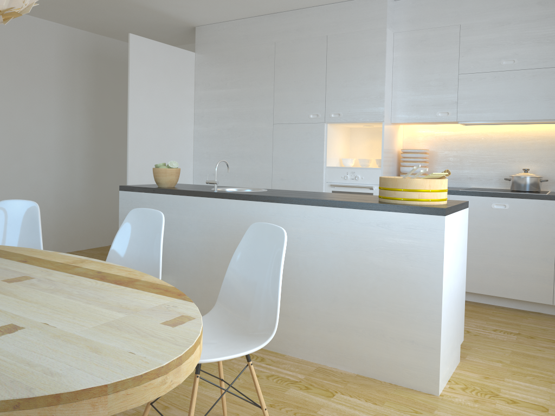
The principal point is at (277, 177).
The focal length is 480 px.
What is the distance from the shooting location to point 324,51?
470 cm

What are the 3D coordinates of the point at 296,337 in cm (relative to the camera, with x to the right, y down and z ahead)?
(11, 95, 284)

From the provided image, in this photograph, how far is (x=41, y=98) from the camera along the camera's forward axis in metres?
5.44

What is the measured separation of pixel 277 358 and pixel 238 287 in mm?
972

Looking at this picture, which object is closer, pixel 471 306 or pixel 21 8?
pixel 21 8

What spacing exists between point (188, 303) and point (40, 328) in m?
0.41

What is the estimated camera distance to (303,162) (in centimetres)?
485

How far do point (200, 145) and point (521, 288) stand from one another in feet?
11.6

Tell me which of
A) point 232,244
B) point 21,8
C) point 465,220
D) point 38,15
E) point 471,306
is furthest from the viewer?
point 38,15

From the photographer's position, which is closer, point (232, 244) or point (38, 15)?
point (232, 244)

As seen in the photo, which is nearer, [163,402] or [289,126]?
[163,402]

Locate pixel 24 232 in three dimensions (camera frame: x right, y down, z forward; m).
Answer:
(-1.48, 0.32, 2.80)

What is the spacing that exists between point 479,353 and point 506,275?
44.1 inches

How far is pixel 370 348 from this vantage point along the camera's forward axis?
260 cm

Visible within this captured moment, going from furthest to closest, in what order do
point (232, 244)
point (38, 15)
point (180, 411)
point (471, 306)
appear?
point (38, 15) → point (471, 306) → point (232, 244) → point (180, 411)

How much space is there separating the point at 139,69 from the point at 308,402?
371 centimetres

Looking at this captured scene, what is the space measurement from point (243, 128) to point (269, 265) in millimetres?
3413

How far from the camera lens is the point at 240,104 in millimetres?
5248

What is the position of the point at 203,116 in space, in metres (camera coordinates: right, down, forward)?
(-0.85, -0.71, 5.53)

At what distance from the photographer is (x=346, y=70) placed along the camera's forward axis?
15.0 feet

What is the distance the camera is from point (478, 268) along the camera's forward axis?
3988 mm

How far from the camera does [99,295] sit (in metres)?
1.52

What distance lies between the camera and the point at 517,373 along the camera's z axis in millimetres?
2699
